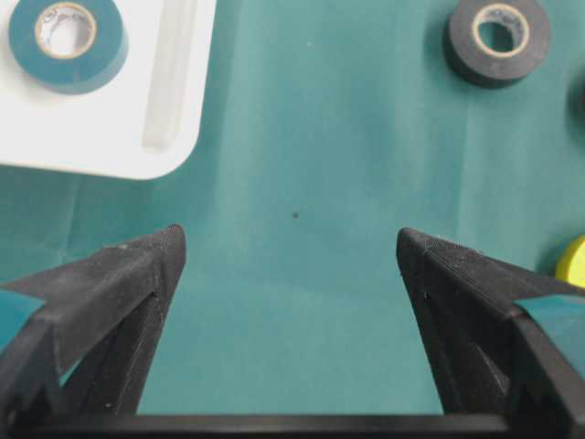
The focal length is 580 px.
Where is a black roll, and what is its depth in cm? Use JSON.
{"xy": [486, 68], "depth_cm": 37.4}
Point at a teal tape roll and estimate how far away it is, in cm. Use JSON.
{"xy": [69, 45], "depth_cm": 37.9}
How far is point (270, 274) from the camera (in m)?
0.368
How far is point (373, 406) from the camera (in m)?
0.359
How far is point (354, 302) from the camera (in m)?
0.368
